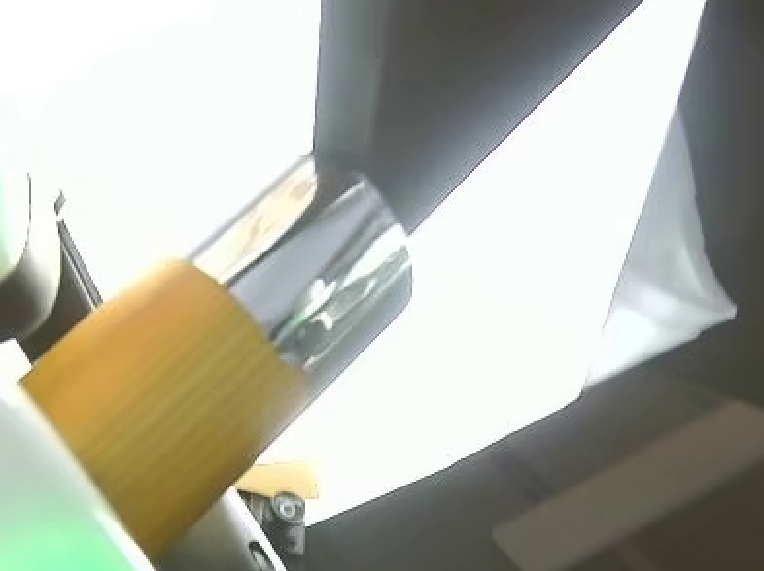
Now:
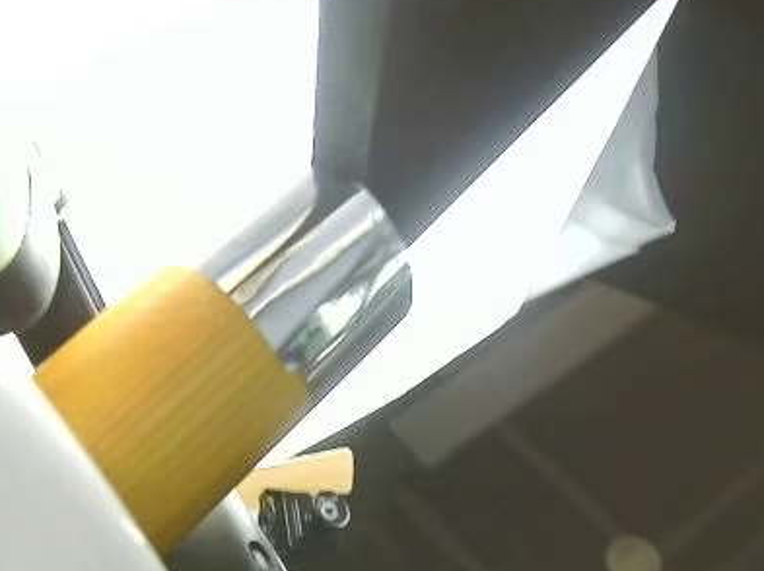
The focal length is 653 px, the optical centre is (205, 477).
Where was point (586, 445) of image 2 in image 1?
out of view
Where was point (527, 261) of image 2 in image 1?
[575, 340]
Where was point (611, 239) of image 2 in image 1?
[667, 323]
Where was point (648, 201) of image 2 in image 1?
[702, 285]
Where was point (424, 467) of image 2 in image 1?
out of view
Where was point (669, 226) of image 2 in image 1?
[730, 311]
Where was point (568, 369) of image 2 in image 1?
[697, 492]
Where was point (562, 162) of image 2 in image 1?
[590, 240]
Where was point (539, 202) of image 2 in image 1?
[572, 279]
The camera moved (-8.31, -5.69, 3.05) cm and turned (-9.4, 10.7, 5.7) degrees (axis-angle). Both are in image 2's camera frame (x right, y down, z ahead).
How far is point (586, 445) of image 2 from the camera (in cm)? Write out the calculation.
Match in image 1: out of view, so can't triangulate
Depth ≈ 186.3 cm
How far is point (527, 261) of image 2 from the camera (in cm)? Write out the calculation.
Match in image 1: (575, 340)
Lens distortion: too large to triangulate
Depth ≈ 58.8 cm
